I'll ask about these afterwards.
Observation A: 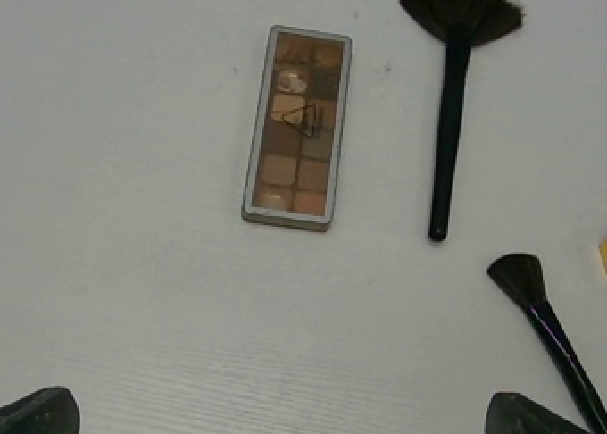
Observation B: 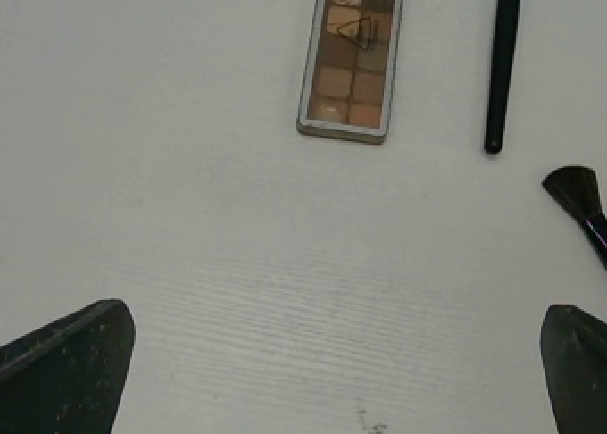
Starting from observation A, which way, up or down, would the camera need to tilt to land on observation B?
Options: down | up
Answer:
down
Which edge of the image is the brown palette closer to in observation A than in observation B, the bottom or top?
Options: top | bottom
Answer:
bottom
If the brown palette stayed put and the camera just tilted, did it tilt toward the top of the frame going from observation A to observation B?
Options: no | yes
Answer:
no
